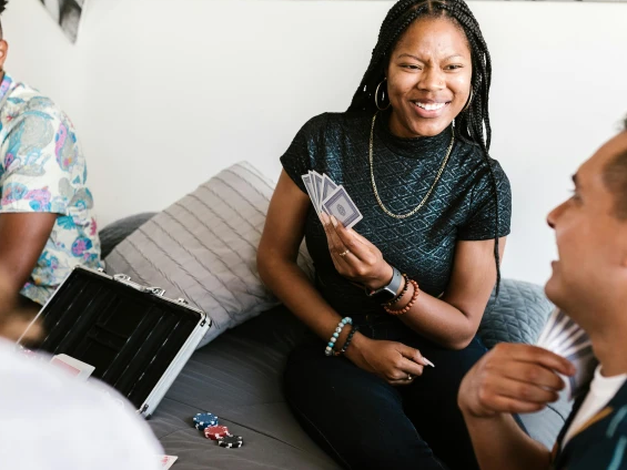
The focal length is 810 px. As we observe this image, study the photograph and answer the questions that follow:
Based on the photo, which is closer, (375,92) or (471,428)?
(471,428)

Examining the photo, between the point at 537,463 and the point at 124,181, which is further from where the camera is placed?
the point at 124,181

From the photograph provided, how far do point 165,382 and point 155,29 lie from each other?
1.63 meters

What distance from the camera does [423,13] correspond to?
1963 mm

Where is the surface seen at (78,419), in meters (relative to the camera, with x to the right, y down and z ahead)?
(-0.16, 0.13, 0.57)

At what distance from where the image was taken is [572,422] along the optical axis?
114cm

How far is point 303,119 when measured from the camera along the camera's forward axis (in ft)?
9.34

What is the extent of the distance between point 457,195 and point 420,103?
0.80 ft

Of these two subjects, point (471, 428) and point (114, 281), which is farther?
point (114, 281)

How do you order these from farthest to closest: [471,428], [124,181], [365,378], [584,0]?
[124,181], [584,0], [365,378], [471,428]

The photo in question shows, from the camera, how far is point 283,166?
2072 mm

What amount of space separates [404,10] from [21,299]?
128 cm

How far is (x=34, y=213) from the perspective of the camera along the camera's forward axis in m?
2.10

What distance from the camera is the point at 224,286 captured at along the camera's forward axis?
2.28m

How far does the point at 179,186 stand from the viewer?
3.18 m

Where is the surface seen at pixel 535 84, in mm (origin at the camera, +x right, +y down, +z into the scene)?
(672, -456, 2432)

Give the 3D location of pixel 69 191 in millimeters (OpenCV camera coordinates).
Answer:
(-650, -117, 2203)

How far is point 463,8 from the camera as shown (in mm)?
1991

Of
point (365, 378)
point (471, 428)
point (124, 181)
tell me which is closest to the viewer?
point (471, 428)

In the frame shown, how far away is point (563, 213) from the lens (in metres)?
1.15

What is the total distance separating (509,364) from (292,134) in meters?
1.85

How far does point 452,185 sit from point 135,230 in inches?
44.5

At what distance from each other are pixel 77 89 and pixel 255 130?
846 mm
